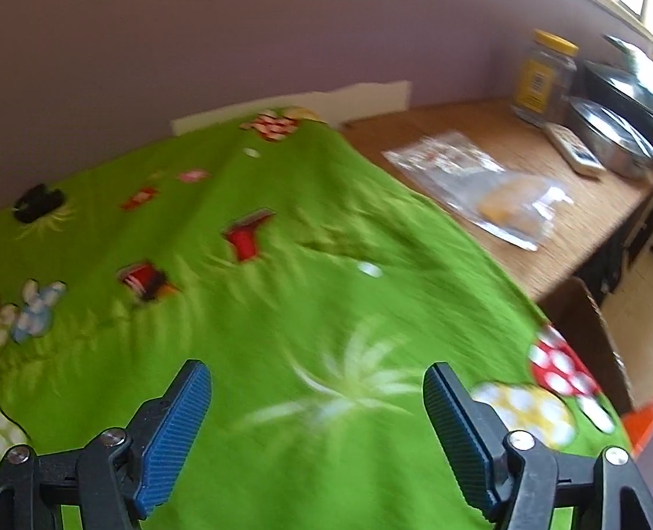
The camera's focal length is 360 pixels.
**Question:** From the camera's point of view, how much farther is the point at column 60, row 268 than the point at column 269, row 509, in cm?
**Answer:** 8.2

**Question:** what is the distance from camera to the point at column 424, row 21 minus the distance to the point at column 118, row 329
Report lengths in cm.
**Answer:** 19.5

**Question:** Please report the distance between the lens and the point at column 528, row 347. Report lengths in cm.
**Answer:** 16.9

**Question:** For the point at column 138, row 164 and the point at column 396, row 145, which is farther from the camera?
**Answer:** point at column 396, row 145

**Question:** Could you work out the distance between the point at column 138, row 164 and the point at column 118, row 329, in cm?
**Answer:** 18.0

